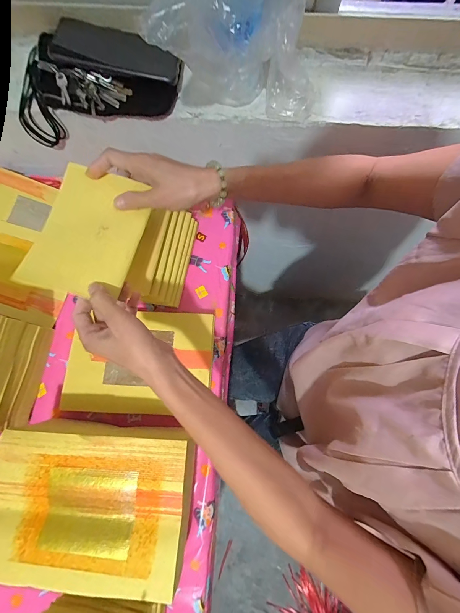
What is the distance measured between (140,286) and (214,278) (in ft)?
0.480

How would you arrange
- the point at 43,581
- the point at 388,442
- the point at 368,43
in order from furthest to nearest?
1. the point at 368,43
2. the point at 43,581
3. the point at 388,442

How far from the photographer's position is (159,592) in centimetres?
28.7

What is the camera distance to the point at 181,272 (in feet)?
1.500

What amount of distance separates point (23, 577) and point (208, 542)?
22.1cm

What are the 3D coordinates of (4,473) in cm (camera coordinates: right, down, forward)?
(-26.6, 19.7, 31.6)

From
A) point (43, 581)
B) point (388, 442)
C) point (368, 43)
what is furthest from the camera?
point (368, 43)

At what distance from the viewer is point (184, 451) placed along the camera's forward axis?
32.5 centimetres

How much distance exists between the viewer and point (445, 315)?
0.675 ft

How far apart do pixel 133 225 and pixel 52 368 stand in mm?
305

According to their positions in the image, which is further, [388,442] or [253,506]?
[253,506]

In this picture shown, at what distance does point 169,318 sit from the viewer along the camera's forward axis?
0.439 metres

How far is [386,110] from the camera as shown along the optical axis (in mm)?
393

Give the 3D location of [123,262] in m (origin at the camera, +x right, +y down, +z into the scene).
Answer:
(-0.125, -0.052, 0.314)

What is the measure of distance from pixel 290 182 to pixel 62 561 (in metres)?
0.508

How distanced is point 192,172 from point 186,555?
1.673ft

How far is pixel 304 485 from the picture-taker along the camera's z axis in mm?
279

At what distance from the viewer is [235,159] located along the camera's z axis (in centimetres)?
46.8

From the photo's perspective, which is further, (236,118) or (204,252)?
(204,252)

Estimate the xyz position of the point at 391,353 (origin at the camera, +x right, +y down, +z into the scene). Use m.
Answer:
(0.139, 0.040, 0.231)

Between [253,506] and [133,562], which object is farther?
[133,562]

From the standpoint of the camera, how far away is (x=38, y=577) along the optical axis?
0.288 meters

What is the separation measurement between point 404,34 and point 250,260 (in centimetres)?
57.3
